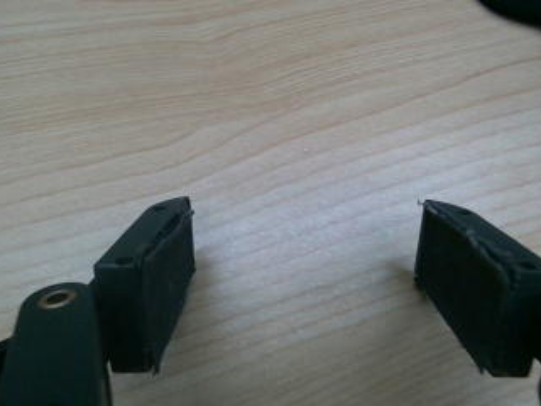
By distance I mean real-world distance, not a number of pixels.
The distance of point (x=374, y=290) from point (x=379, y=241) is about 1.5 centimetres.
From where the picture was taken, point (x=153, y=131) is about 12.9 centimetres away.
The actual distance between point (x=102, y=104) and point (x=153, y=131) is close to 2.5 centimetres.
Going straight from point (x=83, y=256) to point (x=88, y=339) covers 6.4 centimetres.
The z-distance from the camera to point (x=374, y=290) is 10.2 centimetres.
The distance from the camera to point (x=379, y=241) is 11.0 centimetres.
